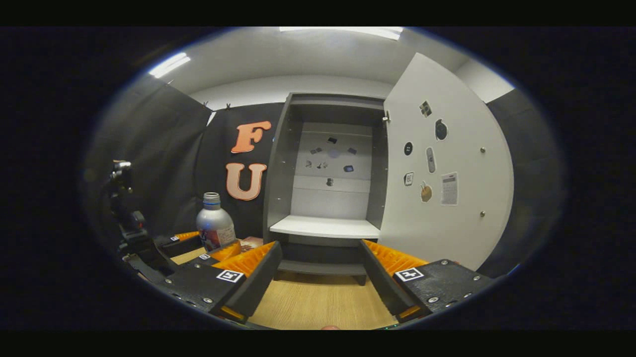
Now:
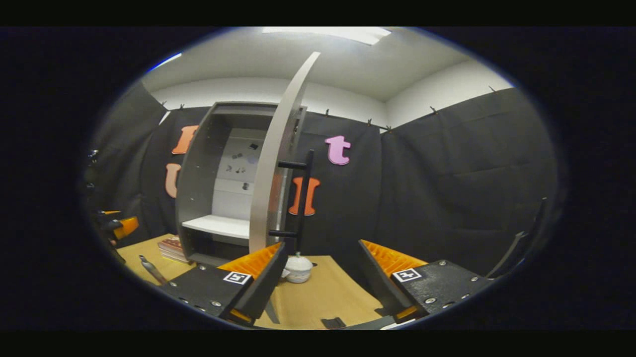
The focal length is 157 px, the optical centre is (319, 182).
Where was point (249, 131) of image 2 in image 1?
[321, 124]
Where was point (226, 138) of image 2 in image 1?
[300, 132]
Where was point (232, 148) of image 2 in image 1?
[308, 143]
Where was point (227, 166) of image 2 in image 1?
[306, 161]
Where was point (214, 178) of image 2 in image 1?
[293, 175]
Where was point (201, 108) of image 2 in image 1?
[254, 106]
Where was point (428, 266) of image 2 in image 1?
on the gripper
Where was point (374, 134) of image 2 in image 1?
hidden
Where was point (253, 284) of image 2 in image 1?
on the gripper
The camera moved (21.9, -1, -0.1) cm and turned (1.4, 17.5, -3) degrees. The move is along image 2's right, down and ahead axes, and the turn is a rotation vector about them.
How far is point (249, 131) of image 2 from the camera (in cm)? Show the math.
Match in image 1: (321, 124)
Lens distortion: too large to triangulate
Estimated depth ≈ 85.6 cm
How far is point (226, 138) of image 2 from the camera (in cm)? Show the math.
Match in image 1: (300, 132)
Lens distortion: too large to triangulate
Estimated depth ≈ 78.9 cm
